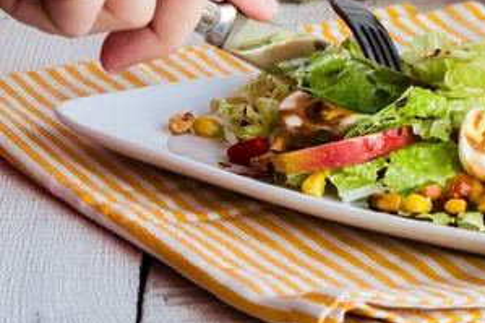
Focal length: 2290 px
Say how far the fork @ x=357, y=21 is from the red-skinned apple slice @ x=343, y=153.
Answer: Approx. 9.0 cm
